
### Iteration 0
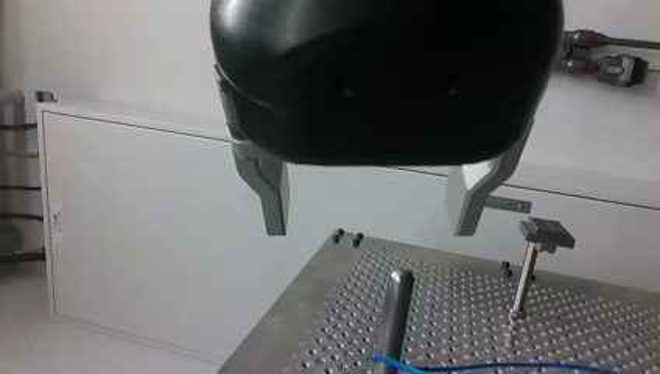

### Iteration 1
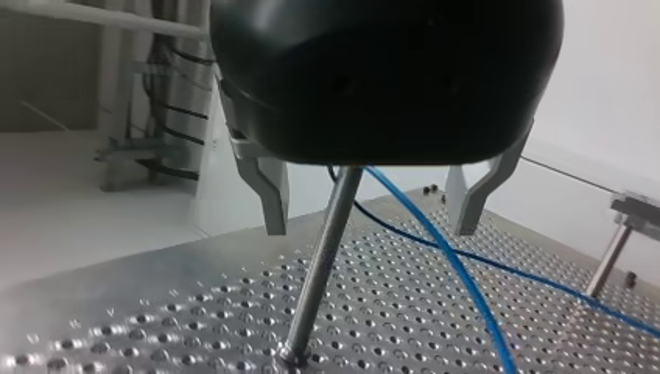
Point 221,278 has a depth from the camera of 32 centimetres.
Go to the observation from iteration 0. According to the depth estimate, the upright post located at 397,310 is 21 centimetres from the camera.
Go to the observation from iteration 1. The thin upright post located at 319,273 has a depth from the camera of 25 centimetres.
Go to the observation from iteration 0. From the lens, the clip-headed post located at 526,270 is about 52 centimetres away.
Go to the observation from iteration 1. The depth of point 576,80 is 121 centimetres.
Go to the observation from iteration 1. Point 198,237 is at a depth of 177 centimetres.
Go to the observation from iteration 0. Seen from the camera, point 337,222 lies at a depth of 122 centimetres.
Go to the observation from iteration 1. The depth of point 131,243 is 160 centimetres.
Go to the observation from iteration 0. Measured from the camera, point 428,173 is 112 centimetres away.
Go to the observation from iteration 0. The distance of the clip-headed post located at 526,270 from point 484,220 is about 60 centimetres.
